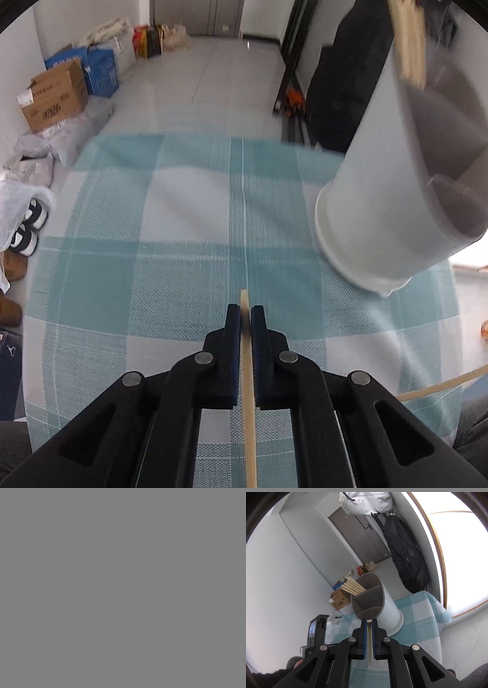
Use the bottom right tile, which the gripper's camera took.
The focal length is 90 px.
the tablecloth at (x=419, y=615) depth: 26 cm
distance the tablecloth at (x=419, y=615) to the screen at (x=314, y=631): 30 cm
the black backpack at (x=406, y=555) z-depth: 37 cm
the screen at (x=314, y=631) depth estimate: 18 cm
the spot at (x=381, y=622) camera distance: 23 cm
